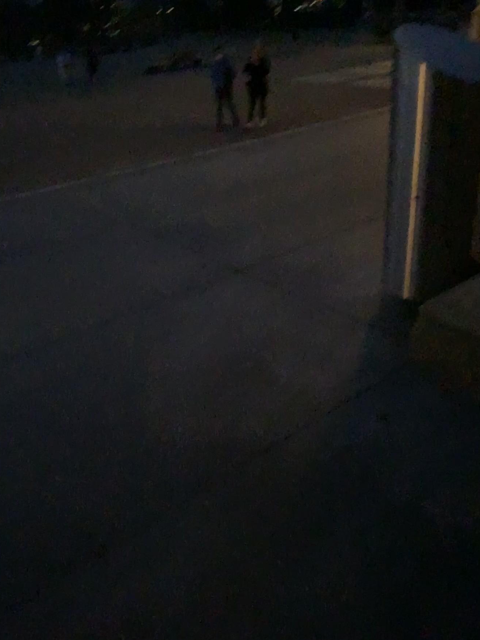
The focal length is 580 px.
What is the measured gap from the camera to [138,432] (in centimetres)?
221

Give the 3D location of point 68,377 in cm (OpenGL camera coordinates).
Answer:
(-76, -26, -257)

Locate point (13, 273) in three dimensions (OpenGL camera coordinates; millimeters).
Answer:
(-1449, 295, -3709)

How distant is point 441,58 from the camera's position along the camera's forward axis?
2.38 meters

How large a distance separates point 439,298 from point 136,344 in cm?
139

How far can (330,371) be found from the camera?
96.7 inches

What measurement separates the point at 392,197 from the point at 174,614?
211 cm

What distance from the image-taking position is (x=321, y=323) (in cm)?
281

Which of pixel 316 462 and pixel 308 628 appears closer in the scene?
pixel 308 628

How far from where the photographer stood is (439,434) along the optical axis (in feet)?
6.77

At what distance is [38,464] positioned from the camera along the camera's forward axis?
209 centimetres

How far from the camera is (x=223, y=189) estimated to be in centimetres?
498

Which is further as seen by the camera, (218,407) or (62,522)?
(218,407)

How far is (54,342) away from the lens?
286 centimetres

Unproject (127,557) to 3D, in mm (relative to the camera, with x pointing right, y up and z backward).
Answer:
(-329, -697, -1699)

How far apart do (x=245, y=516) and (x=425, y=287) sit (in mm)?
1577

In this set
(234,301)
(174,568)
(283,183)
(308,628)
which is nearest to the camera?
(308,628)

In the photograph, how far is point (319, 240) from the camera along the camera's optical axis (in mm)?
3774

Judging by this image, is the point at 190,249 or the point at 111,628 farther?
the point at 190,249

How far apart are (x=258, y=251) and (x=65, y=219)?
5.84ft

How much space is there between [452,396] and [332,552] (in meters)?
0.89

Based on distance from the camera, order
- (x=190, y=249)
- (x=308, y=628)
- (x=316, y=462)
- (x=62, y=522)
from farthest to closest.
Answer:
1. (x=190, y=249)
2. (x=316, y=462)
3. (x=62, y=522)
4. (x=308, y=628)

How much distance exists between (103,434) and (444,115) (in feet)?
6.23
